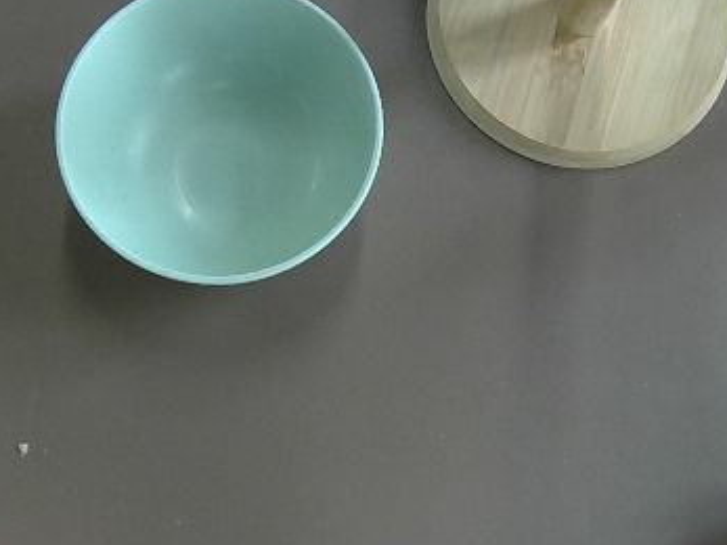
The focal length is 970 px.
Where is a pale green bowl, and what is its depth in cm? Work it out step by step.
Position in the image: (223, 114)
Opposite edges: (107, 243), (331, 19)
Apparent span = √((331 − 107)² + (243 − 19)²) = 317 px
Actual span ≈ 13.3 cm
Depth = focal length × actual span ÷ apparent span = 970 × 13.3 ÷ 317 = 40.7 cm
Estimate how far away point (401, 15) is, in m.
0.476
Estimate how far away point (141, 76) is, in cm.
42.8
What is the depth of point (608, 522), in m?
0.428
